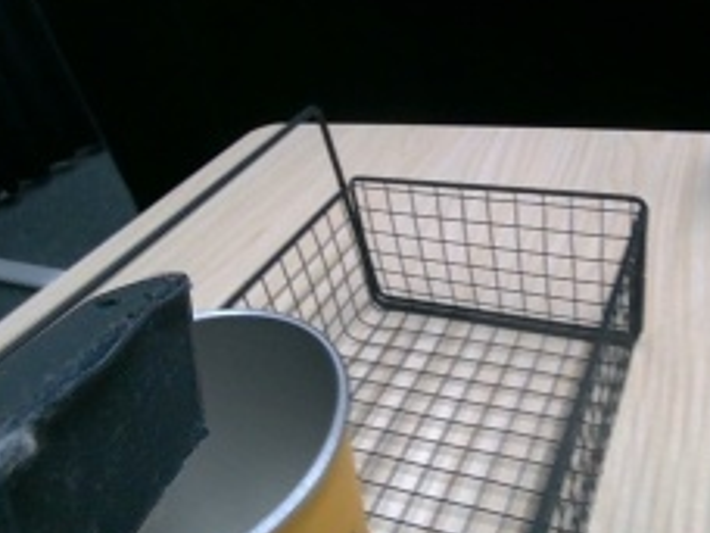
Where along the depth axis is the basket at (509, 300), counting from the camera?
It's 356 mm away.
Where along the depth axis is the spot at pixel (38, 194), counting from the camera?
It's 2412 mm away.
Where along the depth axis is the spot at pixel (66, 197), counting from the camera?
It's 2346 mm away.
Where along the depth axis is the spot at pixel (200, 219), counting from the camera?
It's 515 mm away.
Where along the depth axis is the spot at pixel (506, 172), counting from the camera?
It's 473 mm away.
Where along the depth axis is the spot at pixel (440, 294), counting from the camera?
It's 374 mm away.
